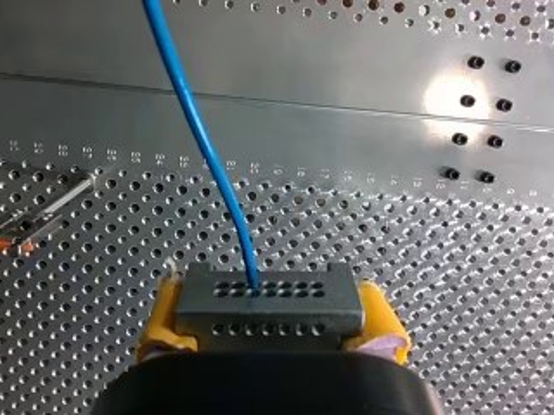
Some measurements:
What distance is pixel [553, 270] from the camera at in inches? Approx. 18.8 inches
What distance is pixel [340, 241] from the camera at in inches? Approx. 18.2 inches
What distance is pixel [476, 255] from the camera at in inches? Approx. 18.6 inches
